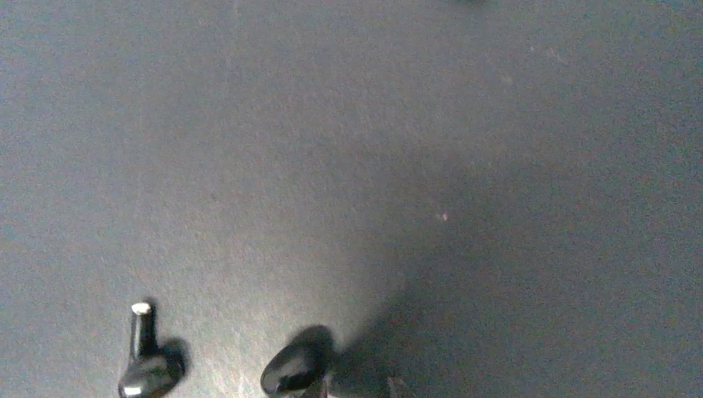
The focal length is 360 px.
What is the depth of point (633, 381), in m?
0.10
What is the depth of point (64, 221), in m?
0.14
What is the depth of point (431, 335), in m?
0.11
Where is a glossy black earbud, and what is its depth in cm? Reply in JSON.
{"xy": [154, 372], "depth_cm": 11.5}
